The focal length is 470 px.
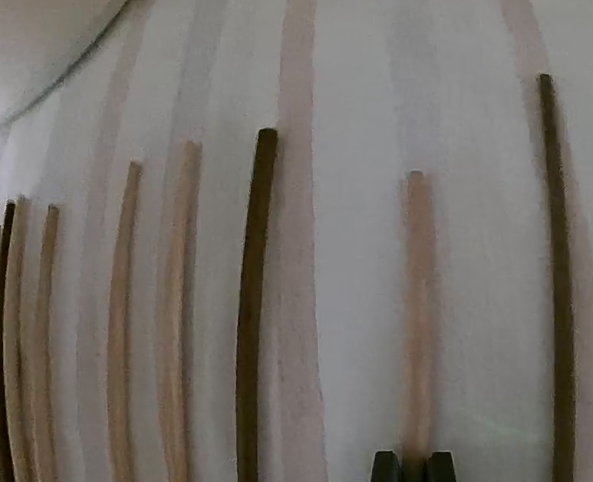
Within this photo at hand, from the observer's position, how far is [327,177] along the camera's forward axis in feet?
0.49

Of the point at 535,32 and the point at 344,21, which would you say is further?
the point at 344,21

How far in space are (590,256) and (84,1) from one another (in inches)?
9.66

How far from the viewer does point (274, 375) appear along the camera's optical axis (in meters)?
0.14

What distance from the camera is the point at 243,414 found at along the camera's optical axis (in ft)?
0.44

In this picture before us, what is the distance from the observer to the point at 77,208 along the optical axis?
185 mm

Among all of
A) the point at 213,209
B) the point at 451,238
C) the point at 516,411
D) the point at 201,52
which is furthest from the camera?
the point at 201,52

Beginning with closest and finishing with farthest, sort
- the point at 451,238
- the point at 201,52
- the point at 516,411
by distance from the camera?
the point at 516,411, the point at 451,238, the point at 201,52

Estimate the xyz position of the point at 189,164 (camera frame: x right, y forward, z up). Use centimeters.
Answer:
(-4.0, 16.9, 2.9)

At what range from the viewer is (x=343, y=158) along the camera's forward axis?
149 millimetres

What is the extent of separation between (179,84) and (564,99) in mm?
142

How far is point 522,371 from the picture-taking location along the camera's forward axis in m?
0.11

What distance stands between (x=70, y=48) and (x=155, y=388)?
0.17 metres

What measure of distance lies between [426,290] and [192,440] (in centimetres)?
8.7

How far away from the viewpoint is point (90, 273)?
17.3 centimetres

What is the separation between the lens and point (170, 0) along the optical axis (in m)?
0.21

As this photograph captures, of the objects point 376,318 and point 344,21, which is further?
point 344,21

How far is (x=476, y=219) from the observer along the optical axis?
129mm

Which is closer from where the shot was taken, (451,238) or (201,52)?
(451,238)

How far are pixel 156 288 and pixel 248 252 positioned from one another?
37 mm

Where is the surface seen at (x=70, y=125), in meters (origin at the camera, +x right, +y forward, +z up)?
(-0.109, 0.203, 0.058)

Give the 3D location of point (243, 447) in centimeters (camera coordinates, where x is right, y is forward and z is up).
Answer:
(-1.8, 13.1, -5.9)

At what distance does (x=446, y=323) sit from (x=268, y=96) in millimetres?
101
